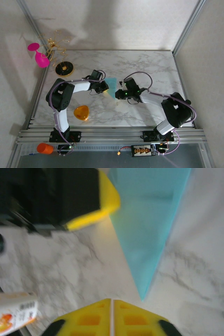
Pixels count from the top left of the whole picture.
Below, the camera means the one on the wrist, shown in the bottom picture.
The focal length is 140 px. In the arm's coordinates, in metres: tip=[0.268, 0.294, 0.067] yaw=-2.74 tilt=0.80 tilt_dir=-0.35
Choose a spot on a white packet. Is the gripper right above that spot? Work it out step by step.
White packet: at (15, 313)
Spot straight below the gripper: (146, 292)
Error right in the picture: about -0.216 m
Error up in the picture: about -0.054 m
Picture right, in the arm's axes = (cos(yaw), sin(yaw)) = (cos(-2.74), sin(-2.74)) = (-0.920, -0.391)
Picture up, in the arm's axes = (-sin(yaw), cos(yaw)) = (0.391, -0.920)
Move = error right * picture right + error up * picture up = -0.216 * (-0.920, -0.391) + (-0.054) * (0.391, -0.920) = (0.178, 0.134) m
Target = tip + move = (0.268, 0.294) + (0.178, 0.134) = (0.446, 0.428) m
Length of the move = sqrt(0.178^2 + 0.134^2) = 0.223 m
Lined up (within 0.02 m)? 0.223 >= 0.02, so no
